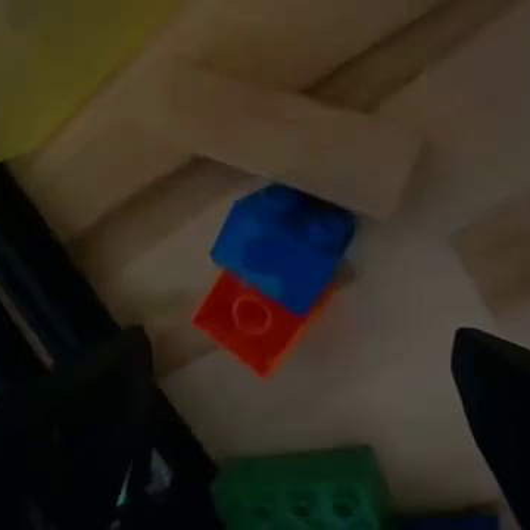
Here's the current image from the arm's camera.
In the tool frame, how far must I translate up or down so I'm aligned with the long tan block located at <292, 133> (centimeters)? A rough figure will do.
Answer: Shift 5 cm up.
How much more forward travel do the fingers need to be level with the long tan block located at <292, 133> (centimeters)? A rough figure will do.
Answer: 4 cm forward.
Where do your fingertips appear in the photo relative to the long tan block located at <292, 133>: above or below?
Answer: The fingertips appear below the long tan block located at <292, 133> in the photo.
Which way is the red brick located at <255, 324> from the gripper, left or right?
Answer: Easy: left.
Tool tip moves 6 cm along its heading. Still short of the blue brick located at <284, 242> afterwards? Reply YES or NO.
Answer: NO
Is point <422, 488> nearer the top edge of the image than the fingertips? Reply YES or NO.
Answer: NO.
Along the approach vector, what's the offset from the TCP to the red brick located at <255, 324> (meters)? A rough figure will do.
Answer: Approx. 0.04 m.
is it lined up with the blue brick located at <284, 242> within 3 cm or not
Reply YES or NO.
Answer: YES
